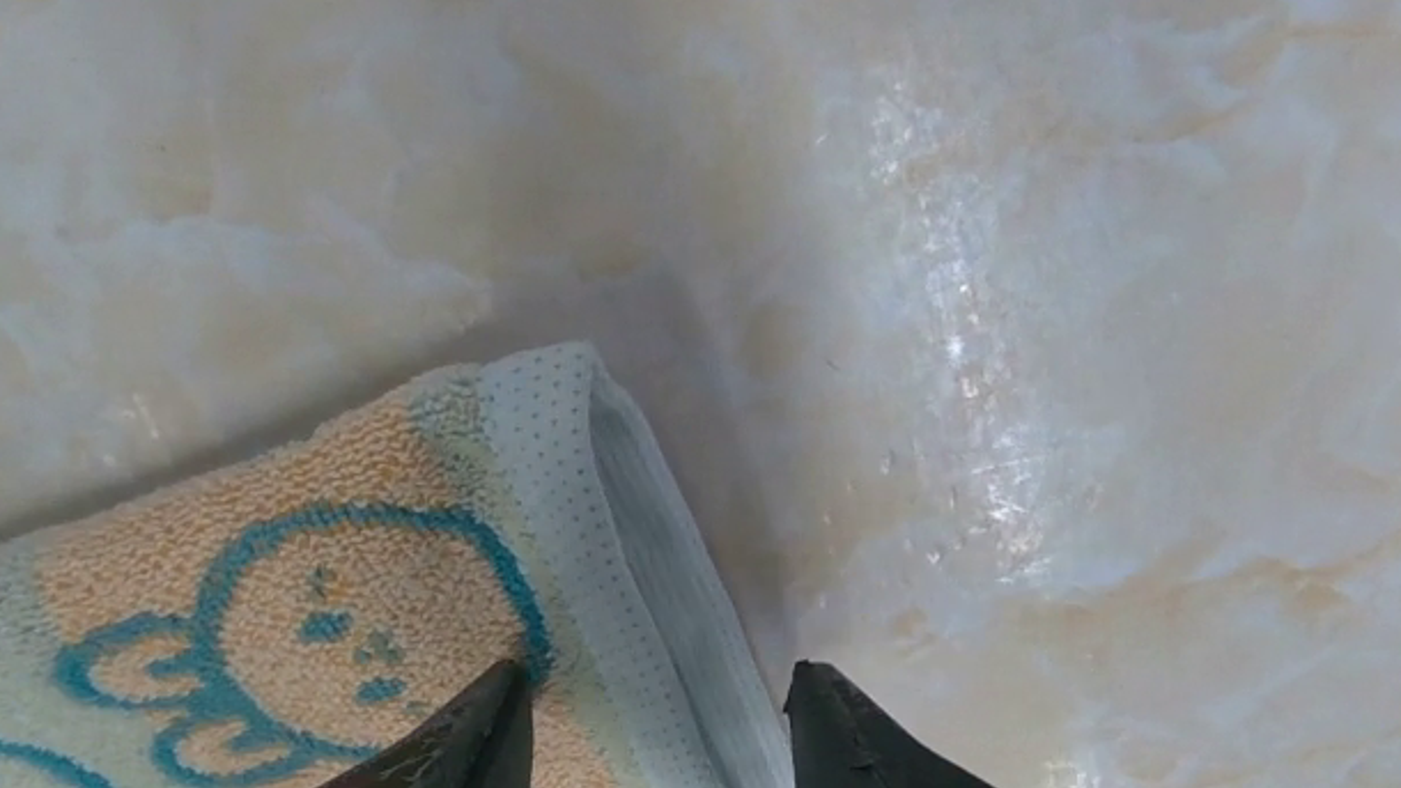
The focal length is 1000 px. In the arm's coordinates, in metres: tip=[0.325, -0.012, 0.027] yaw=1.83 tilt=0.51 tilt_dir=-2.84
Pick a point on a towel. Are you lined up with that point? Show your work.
Towel: at (72, 701)
Going straight down, the gripper lands at: (666, 668)
Error right in the picture ~ -0.096 m
Error up in the picture ~ -0.009 m
Picture right, in the arm's axes = (cos(yaw), sin(yaw)) = (cos(1.83), sin(1.83)) = (-0.256, 0.967)
Picture up, in the arm's axes = (-sin(yaw), cos(yaw)) = (-0.967, -0.256)
Move = error right * picture right + error up * picture up = -0.096 * (-0.256, 0.967) + (-0.009) * (-0.967, -0.256) = (0.033, -0.091) m
Target = tip + move = (0.325, -0.012) + (0.033, -0.091) = (0.358, -0.103) m
Length of the move = sqrt(0.033**2 + (-0.091)**2) = 0.097 m
Lined up (within 0.02 m)? 0.097 >= 0.02, so no
